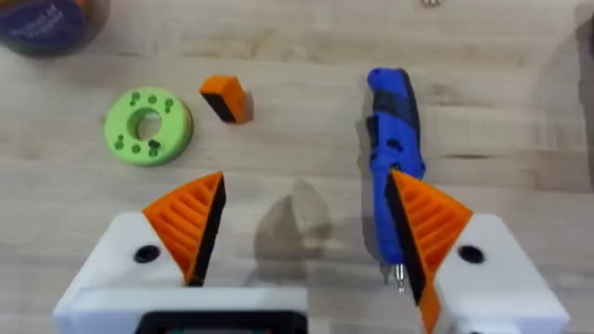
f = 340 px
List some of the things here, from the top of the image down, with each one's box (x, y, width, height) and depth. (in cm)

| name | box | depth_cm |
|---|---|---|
| jar with blue lid | [0, 0, 89, 55] | 35.3 |
| blue electric screwdriver | [367, 68, 58, 224] | 33.5 |
| orange and black block | [200, 75, 47, 48] | 31.2 |
| green plastic ring | [104, 87, 89, 79] | 36.4 |

